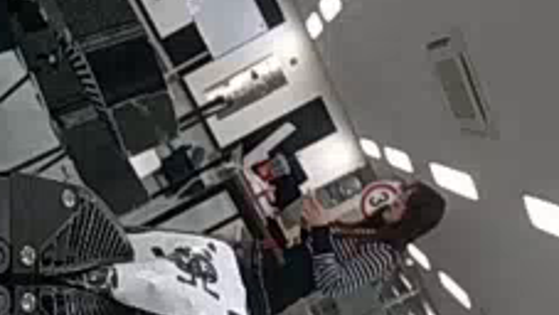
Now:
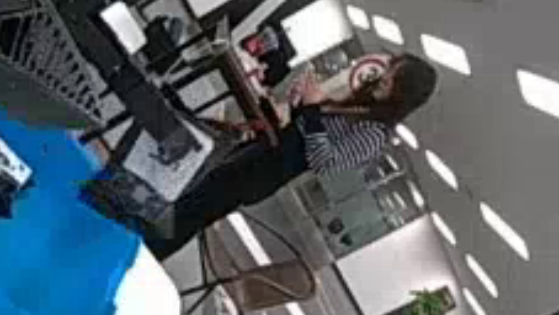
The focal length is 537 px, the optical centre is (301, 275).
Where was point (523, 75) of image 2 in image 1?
[529, 200]
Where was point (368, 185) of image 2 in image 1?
[382, 305]
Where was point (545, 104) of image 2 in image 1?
[553, 228]
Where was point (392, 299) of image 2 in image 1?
out of view
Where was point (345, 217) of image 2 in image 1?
out of view
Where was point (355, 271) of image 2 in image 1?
out of view
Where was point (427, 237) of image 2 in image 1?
out of view
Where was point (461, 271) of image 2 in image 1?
out of view
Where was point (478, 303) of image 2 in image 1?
out of view
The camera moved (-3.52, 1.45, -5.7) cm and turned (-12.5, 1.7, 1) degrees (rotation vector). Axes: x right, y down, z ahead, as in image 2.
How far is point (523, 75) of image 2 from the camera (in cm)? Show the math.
In image 1: (529, 200)
Lens distortion: small
With the camera's turn undone = (529, 200) rotated by (12.5, -1.7, -1) degrees = (520, 72)
Shift in x = 520 - 523 = -3 px, too small to triangulate
Depth ≈ 393.2 cm
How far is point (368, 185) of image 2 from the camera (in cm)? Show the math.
In image 1: (382, 305)
Lens distortion: small
With the camera's turn undone = (382, 305) rotated by (12.5, -1.7, -1) degrees = (366, 186)
Shift in x = 366 - 368 = -2 px, too small to triangulate
Depth ≈ 640.0 cm
